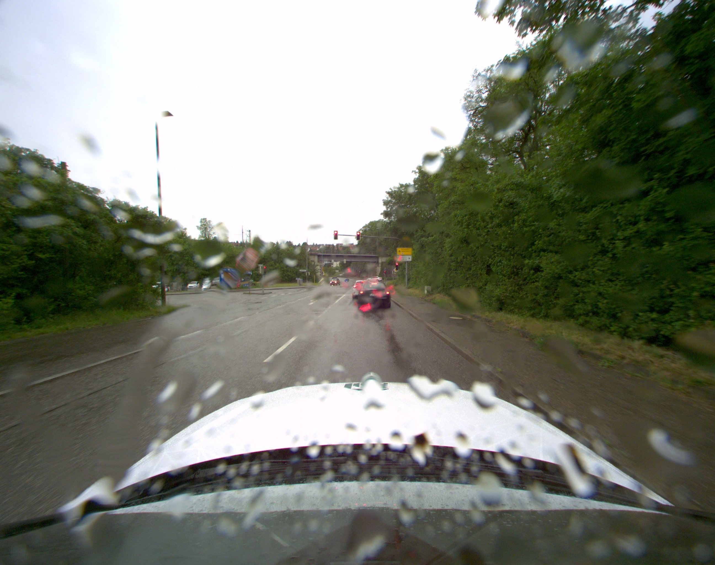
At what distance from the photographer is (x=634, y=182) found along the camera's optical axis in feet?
16.1

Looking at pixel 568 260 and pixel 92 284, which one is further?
pixel 92 284

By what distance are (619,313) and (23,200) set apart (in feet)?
56.6

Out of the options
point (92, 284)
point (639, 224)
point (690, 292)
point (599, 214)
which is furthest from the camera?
point (92, 284)

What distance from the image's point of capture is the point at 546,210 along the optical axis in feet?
26.2

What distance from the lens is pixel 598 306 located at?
5.69 metres

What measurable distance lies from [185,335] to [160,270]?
9145 millimetres

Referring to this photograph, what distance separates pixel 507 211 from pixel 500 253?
1871 millimetres

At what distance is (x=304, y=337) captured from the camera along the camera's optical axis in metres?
6.91

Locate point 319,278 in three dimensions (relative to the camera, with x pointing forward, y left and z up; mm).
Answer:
(79758, 12901, 638)

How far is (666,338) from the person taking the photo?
15.7 feet

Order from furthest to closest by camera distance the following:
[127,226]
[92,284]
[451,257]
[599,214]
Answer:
1. [451,257]
2. [127,226]
3. [92,284]
4. [599,214]

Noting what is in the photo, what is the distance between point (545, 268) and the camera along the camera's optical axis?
23.2ft

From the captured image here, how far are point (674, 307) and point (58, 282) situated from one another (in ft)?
61.6

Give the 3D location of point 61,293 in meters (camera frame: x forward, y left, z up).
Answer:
(9.76, 10.99, -0.45)

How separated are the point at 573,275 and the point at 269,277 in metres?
67.5

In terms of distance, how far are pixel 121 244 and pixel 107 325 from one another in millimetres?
6505

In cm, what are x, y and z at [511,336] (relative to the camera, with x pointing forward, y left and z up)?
(660, -368, -135)

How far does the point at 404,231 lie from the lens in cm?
4673

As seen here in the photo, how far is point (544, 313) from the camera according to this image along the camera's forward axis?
26.2 ft

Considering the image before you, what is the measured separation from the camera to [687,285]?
4133mm

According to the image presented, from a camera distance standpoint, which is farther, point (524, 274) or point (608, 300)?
point (524, 274)
